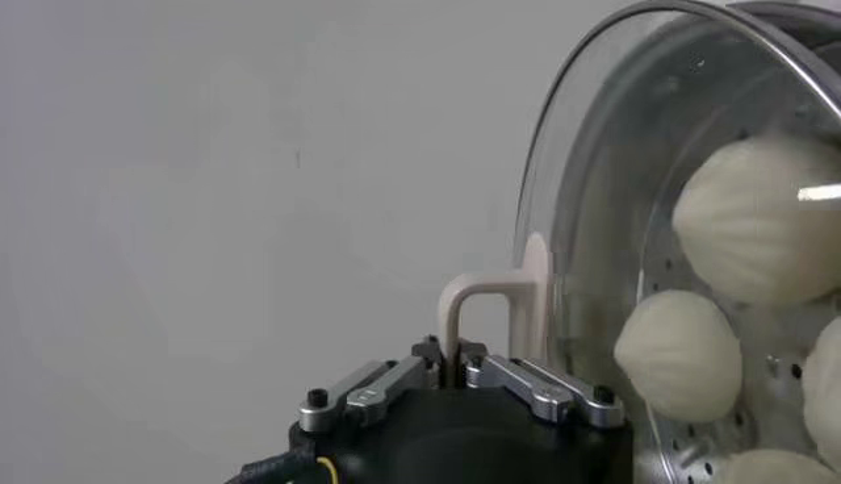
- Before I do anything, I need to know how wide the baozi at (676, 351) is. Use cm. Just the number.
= 6.3
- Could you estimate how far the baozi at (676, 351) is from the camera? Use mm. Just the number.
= 240
